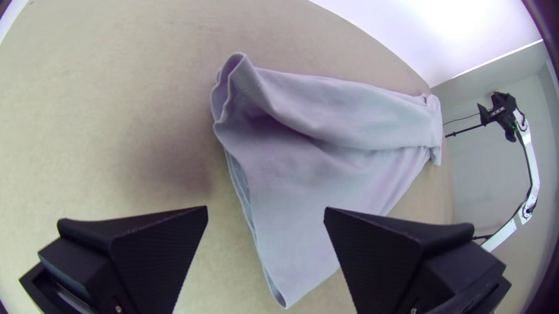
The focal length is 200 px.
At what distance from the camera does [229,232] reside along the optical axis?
13.5cm

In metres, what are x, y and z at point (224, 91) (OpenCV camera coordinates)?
(-0.040, -0.049, 0.141)

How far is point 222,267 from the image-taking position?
0.13 m

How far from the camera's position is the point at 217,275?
12.2 cm

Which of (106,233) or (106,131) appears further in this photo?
(106,131)

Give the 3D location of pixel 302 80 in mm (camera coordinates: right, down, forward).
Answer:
(21, -68, 170)

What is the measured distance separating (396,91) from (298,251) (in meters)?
0.39

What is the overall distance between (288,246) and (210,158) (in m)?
0.09

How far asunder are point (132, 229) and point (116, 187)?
0.270ft

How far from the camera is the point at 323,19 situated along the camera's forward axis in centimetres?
27.4

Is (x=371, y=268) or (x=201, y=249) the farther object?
(x=201, y=249)

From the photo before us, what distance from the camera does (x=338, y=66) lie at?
0.25m

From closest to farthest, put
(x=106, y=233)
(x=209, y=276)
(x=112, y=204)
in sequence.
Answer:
(x=106, y=233)
(x=112, y=204)
(x=209, y=276)

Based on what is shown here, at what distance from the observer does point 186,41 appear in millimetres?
144

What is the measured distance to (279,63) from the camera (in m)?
0.19

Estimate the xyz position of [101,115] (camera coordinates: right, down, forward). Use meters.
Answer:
(-0.125, -0.031, 0.099)

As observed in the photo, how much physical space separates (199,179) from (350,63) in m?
0.27

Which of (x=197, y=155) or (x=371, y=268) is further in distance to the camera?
(x=197, y=155)

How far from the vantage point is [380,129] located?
219 millimetres

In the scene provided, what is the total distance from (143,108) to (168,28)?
3.38 inches

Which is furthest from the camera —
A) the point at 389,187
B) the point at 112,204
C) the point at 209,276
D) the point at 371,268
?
the point at 389,187

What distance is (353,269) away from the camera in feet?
0.24

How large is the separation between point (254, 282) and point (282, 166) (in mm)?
95
